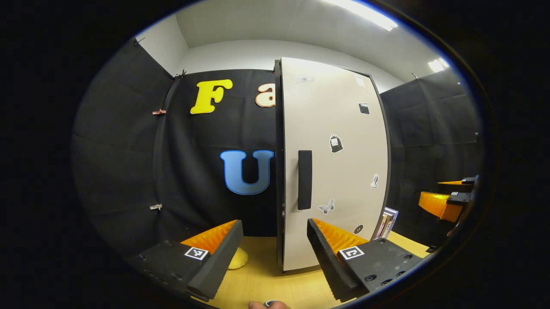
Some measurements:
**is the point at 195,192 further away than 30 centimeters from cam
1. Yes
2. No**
1

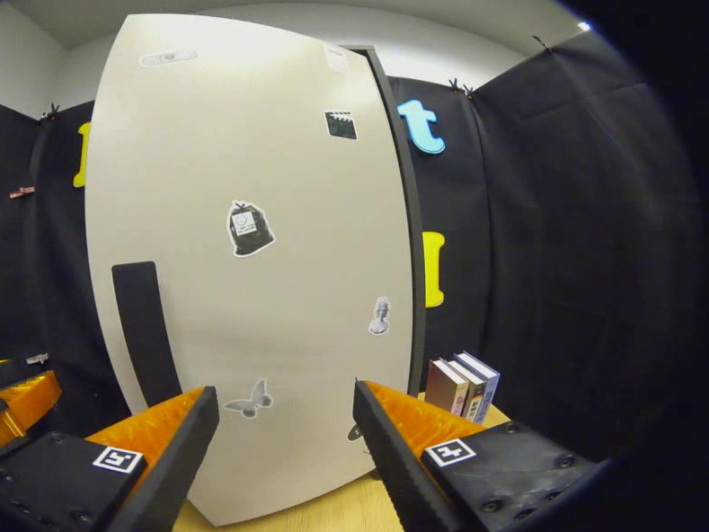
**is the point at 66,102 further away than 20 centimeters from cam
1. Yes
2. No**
1

